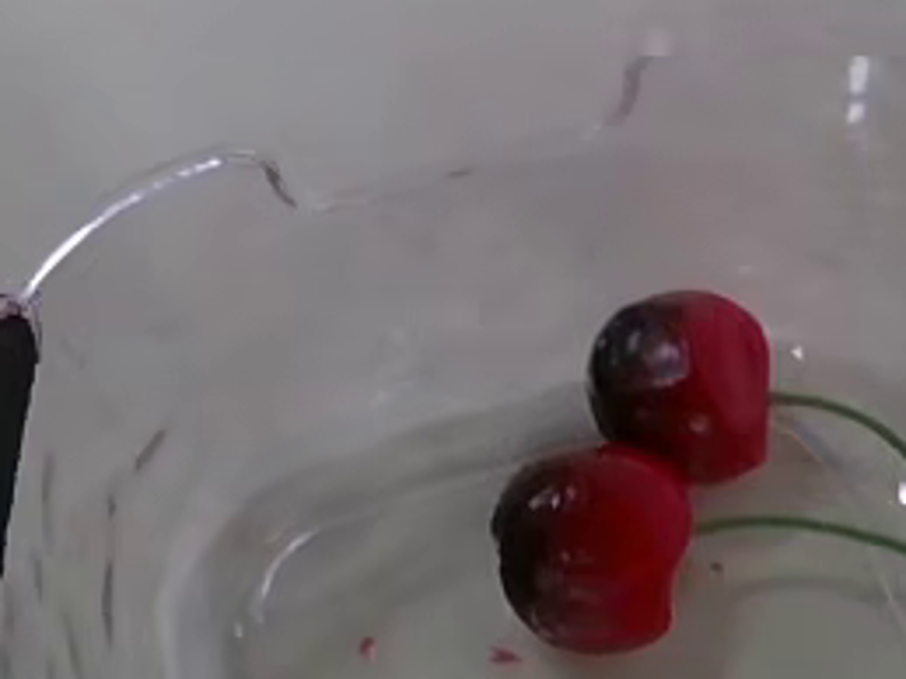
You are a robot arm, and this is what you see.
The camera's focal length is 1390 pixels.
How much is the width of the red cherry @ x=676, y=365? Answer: ~2.8 cm
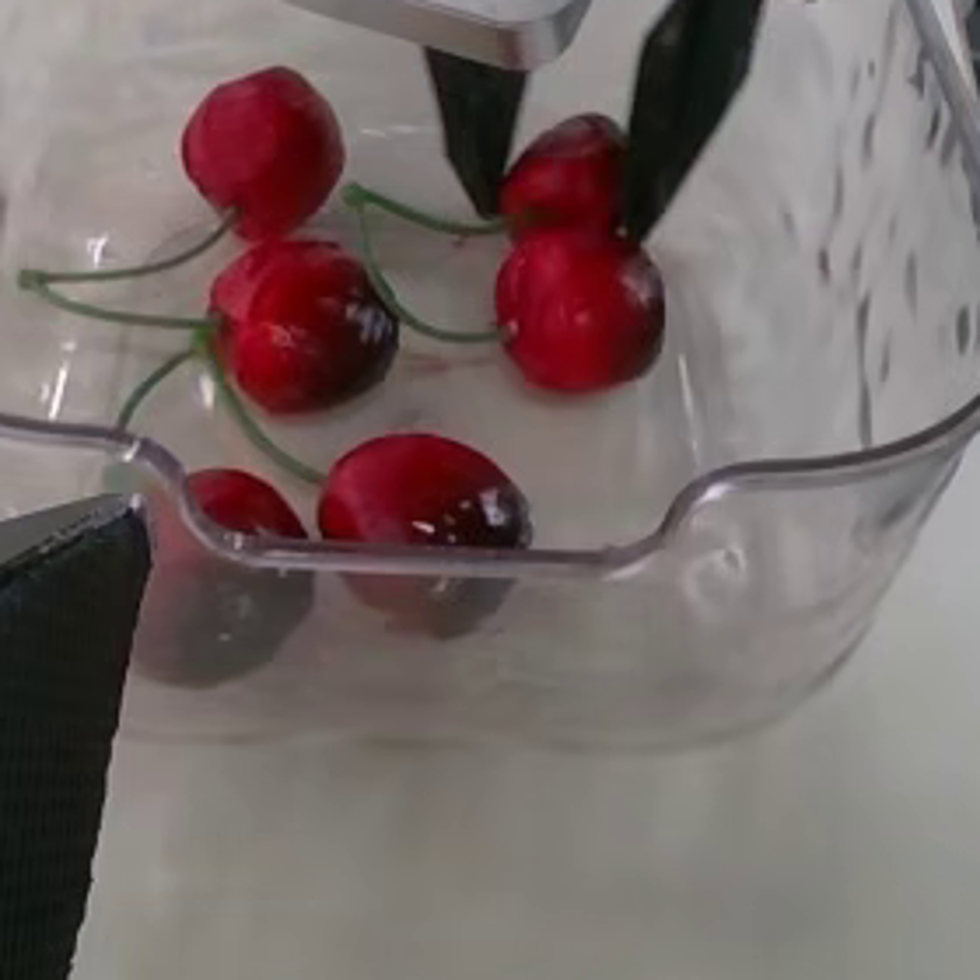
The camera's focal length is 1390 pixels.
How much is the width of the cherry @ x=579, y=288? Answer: ~2.9 cm
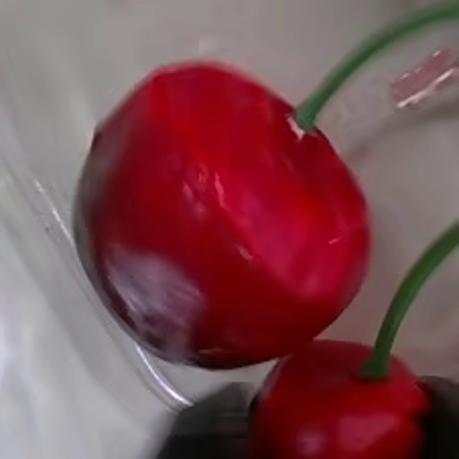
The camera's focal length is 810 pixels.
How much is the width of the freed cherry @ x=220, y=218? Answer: ~2.9 cm
